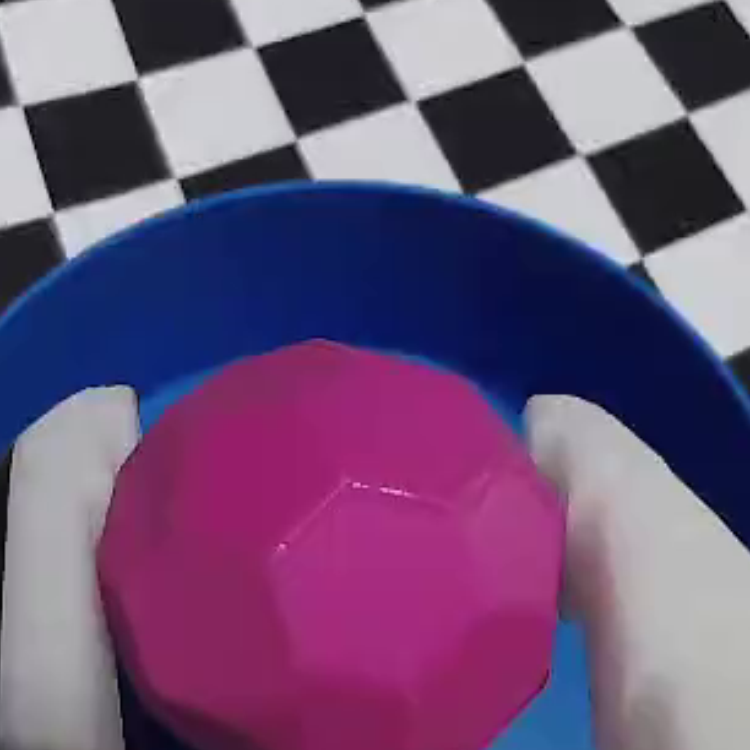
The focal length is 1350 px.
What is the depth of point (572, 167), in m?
0.21
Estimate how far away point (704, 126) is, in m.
0.21
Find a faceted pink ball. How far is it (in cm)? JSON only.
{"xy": [332, 555], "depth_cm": 8.4}
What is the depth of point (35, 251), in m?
0.20
